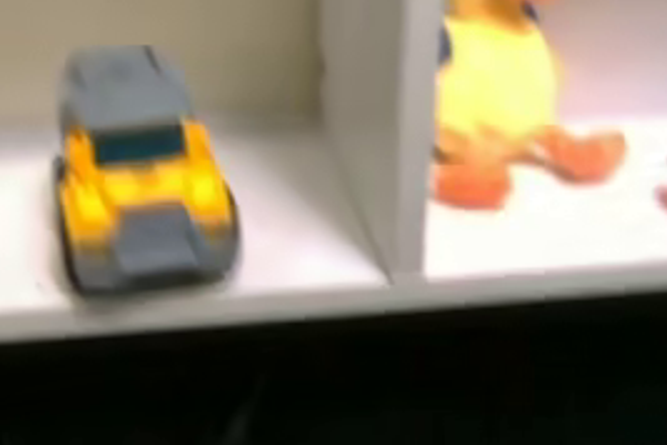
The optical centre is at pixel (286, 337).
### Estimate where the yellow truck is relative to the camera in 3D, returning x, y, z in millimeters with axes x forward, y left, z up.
(268, 47, 41)

